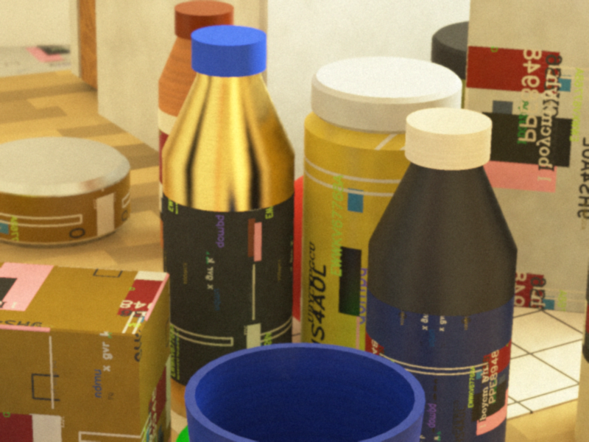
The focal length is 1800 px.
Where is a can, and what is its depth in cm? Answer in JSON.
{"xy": [62, 192], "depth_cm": 91.8}
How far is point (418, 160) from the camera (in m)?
0.630
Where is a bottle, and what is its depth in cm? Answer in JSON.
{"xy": [446, 278], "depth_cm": 62.8}
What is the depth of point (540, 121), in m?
0.832
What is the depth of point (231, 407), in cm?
55.5
